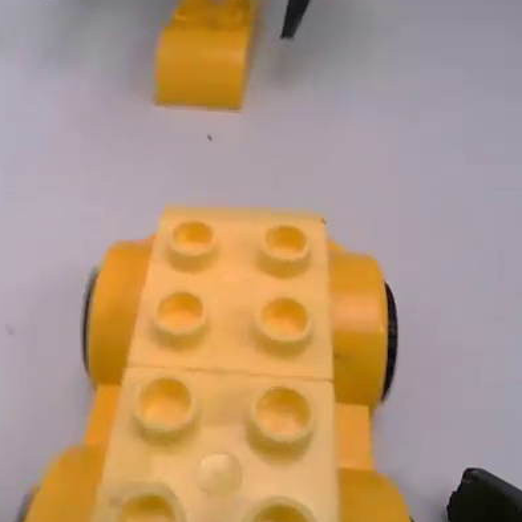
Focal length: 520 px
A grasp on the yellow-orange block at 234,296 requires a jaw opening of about 3.2 cm.
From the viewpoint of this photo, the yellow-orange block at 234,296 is 8.9 cm away.
